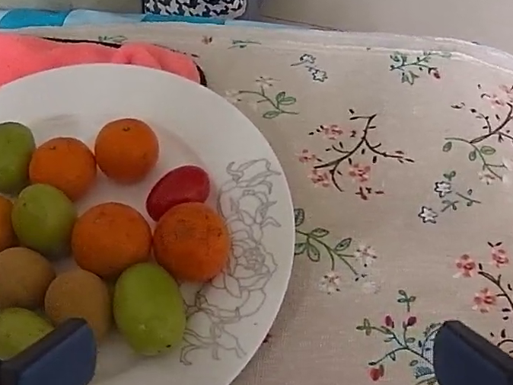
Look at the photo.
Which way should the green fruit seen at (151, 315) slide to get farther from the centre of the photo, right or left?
left
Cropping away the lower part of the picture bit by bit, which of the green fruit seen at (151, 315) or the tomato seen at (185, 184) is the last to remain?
the tomato
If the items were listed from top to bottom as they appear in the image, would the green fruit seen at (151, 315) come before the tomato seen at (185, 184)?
no
